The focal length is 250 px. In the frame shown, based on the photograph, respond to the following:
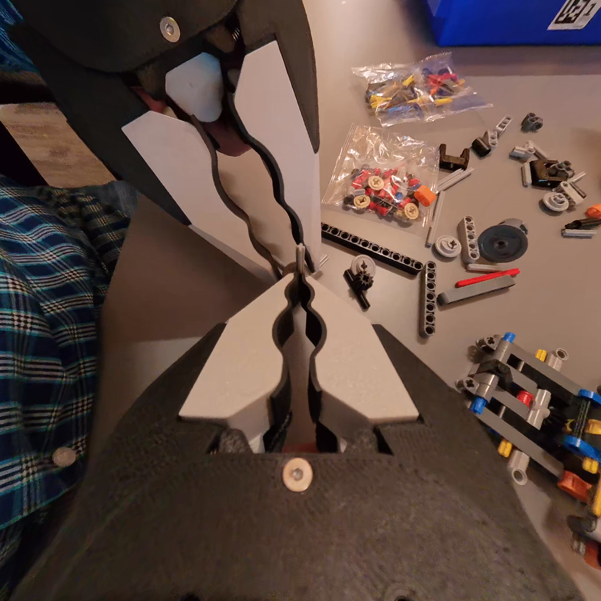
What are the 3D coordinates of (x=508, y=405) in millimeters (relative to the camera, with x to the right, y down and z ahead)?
(117, 59, 141)

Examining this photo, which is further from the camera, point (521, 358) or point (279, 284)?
point (521, 358)

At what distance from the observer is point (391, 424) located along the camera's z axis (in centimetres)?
6.3

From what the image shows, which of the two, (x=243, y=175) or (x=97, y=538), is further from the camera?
(x=243, y=175)

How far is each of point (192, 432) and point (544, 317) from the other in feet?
0.736

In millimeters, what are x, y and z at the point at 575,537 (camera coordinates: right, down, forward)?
(129, 111, 119)

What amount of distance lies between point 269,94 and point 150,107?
5.0cm

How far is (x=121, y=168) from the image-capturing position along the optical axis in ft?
0.328

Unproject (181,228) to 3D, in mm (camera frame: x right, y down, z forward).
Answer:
(-94, -57, 198)

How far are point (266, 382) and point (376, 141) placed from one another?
0.785 feet

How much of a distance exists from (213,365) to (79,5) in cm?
11.5

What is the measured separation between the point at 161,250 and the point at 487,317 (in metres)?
0.239

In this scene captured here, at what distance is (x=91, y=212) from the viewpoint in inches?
9.98

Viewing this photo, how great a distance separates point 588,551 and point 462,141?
0.954 feet

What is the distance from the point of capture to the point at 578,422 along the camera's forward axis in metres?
0.127

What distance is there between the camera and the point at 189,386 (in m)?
0.071

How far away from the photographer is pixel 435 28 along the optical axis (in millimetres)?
292

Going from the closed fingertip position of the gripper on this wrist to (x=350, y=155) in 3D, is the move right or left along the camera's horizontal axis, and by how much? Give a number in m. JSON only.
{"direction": "right", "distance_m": 0.044}

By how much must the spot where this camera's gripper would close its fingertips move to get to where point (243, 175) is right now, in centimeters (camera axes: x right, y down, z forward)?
(-5.0, -9.3, 6.7)

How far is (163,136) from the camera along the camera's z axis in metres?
0.099

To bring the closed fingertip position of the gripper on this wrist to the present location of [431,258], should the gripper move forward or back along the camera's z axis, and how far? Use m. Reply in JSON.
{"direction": "forward", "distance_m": 0.037}

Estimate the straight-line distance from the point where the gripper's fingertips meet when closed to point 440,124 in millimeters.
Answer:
225

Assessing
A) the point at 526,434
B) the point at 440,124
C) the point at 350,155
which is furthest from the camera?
the point at 440,124

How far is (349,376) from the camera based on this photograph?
74mm

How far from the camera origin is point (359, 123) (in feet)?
0.800

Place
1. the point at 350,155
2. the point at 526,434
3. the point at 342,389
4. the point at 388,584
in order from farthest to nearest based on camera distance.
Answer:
1. the point at 350,155
2. the point at 526,434
3. the point at 342,389
4. the point at 388,584

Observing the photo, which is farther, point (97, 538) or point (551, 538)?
point (551, 538)
